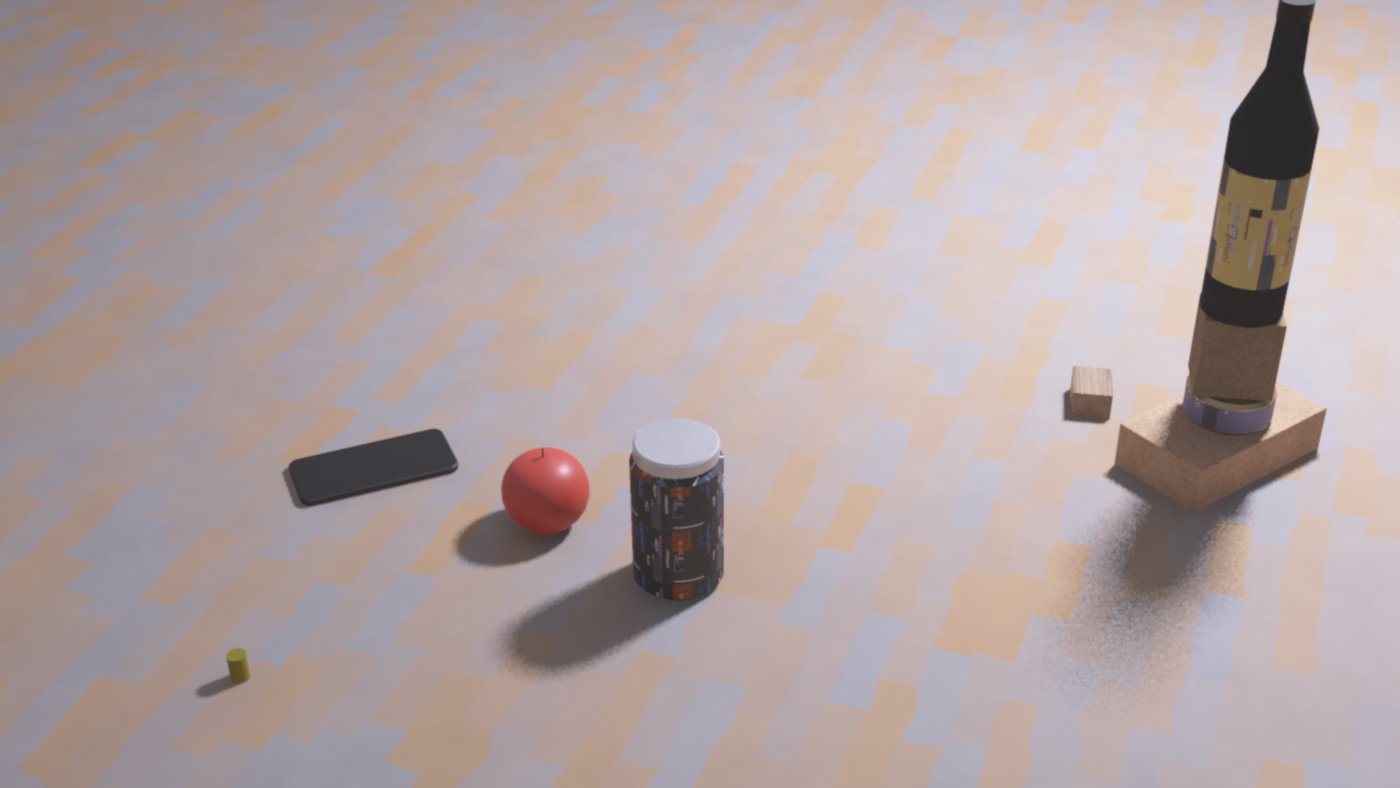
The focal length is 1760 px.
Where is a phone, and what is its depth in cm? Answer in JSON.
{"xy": [372, 467], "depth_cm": 172.1}
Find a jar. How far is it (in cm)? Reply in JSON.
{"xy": [677, 508], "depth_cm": 149.8}
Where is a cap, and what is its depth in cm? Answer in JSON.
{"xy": [238, 665], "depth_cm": 146.3}
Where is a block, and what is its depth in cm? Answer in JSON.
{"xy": [1091, 392], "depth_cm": 178.8}
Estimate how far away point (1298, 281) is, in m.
2.04
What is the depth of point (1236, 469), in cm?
167.2
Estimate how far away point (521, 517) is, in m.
1.61
